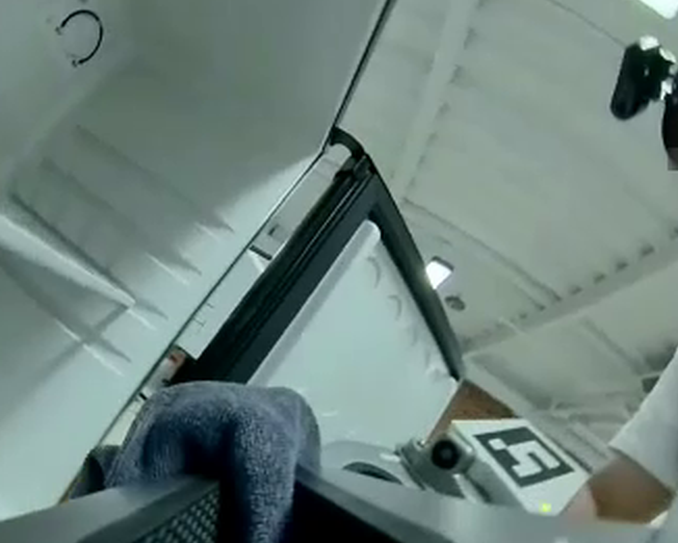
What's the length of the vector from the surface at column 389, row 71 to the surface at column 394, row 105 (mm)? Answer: 244 mm
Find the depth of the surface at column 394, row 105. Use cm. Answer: 210.7 cm
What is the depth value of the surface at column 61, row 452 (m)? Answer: 0.141 m
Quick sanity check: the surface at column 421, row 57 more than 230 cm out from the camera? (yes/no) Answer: no
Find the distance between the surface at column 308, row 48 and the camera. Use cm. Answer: 18.4 cm
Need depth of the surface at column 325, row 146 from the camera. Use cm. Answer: 26.7 cm
